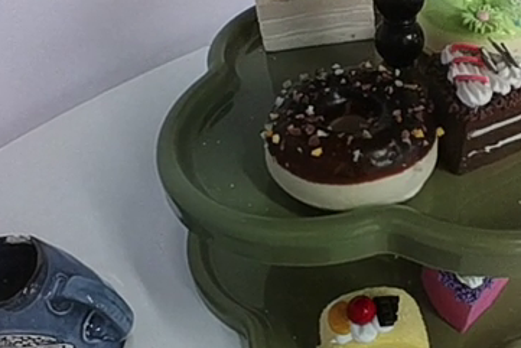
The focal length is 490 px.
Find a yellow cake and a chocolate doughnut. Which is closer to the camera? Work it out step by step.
Yellow cake: at (374, 331), depth ≈ 24.3 cm
Chocolate doughnut: at (351, 132), depth ≈ 17.5 cm
Depths: 17.5 < 24.3
Closer: chocolate doughnut
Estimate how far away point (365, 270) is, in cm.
32.5
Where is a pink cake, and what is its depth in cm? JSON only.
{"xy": [461, 301], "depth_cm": 27.4}
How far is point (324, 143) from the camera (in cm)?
17.0
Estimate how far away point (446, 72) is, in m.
0.189
